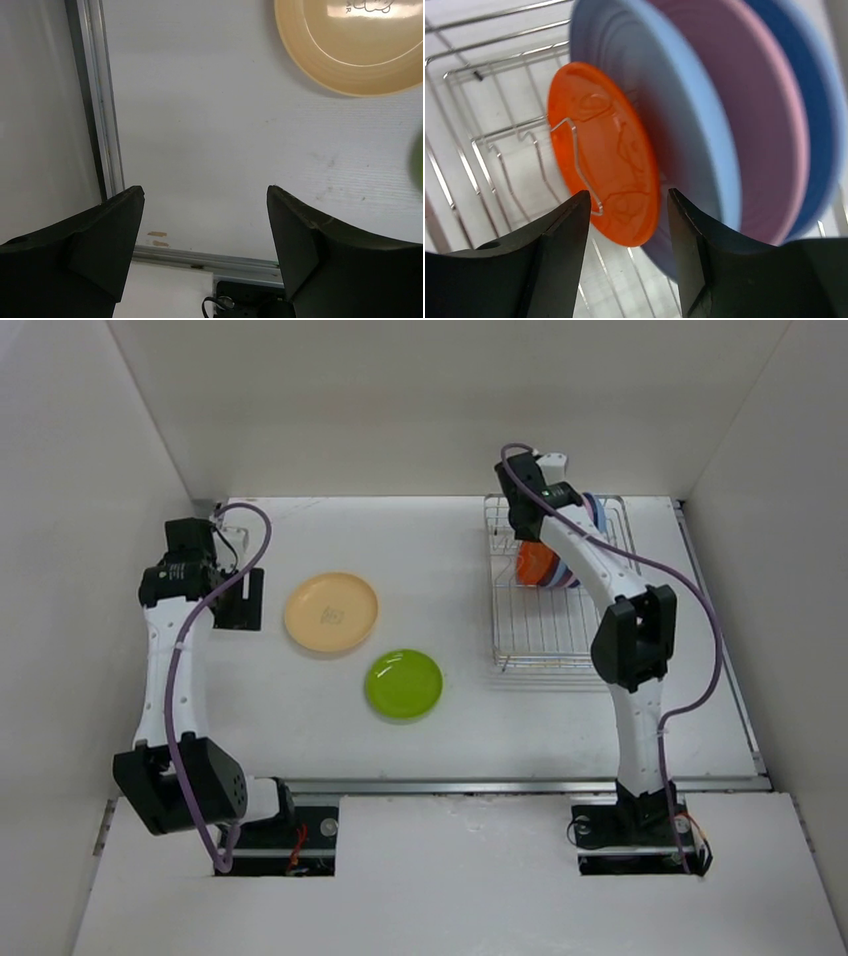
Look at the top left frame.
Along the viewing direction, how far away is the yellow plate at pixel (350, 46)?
Estimated at 26.5 cm.

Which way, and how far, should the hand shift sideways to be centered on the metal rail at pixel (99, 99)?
Looks like 14.9 cm to the left.

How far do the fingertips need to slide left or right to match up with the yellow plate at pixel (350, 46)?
14.9 cm to the right to line up with the yellow plate at pixel (350, 46).

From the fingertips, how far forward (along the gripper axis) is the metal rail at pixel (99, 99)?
Approximately 20.8 cm.

